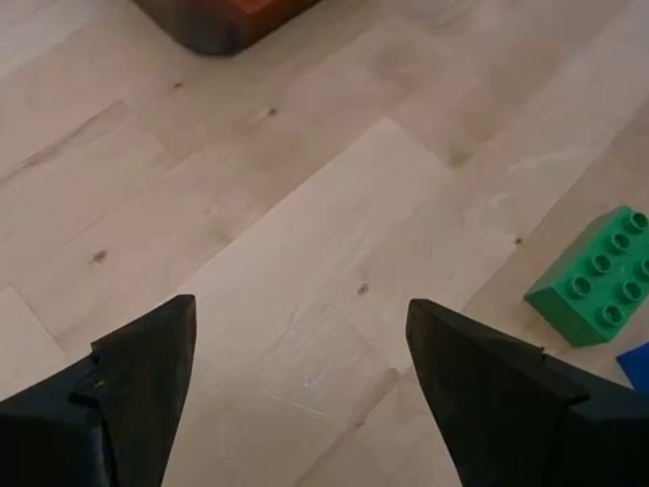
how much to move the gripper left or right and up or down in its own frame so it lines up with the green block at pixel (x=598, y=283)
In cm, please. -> right 13.9cm, down 2.5cm
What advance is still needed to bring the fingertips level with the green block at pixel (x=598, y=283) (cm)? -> 8.1cm
